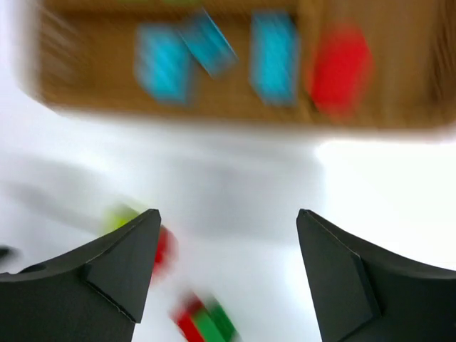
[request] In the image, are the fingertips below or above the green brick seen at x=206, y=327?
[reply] In the image, the fingertips are above the green brick seen at x=206, y=327.
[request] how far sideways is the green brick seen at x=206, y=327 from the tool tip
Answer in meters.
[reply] Best guess: 0.024 meters left.
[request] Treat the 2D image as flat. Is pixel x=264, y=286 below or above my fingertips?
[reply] Pixel x=264, y=286 appears below the fingertips in the 2D image.
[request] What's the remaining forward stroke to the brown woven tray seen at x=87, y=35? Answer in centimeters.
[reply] 24.0 centimeters.
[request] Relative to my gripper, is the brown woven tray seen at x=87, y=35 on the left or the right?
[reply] The answer is left.
